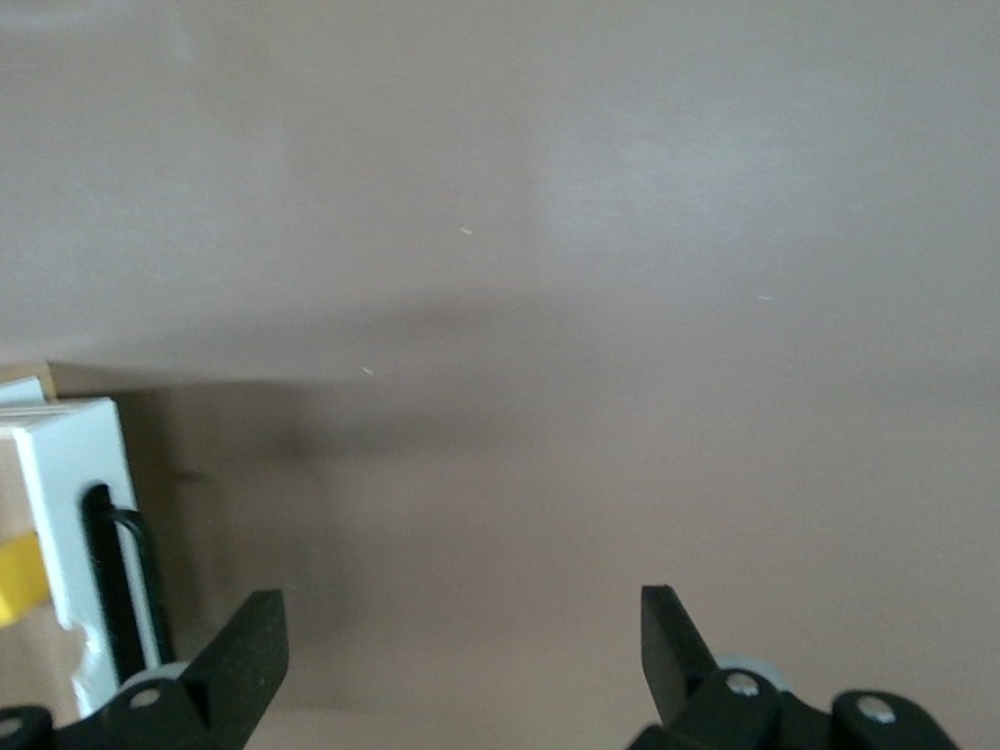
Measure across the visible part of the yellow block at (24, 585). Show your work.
Physical size ≈ 6.1 cm
Endpoints: (24, 613), (25, 535)
Size in pixels = sqrt((25 - 24)^2 + (613 - 535)^2) = 78 px
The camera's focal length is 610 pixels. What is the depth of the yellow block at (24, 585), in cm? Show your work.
Depth = focal length * physical size / size in pixels = 610 * 6.1 / 78 = 47.7 cm
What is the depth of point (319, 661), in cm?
63.1
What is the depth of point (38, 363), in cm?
58.1
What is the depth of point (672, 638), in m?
0.122
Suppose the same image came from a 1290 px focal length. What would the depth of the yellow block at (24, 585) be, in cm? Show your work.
Depth = focal length * physical size / size in pixels = 1290 * 6.1 / 78 = 100.9 cm
